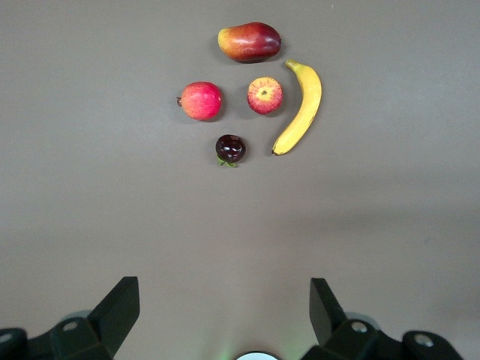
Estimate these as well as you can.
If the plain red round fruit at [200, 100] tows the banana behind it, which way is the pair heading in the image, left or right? left
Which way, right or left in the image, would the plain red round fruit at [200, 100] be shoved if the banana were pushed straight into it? left
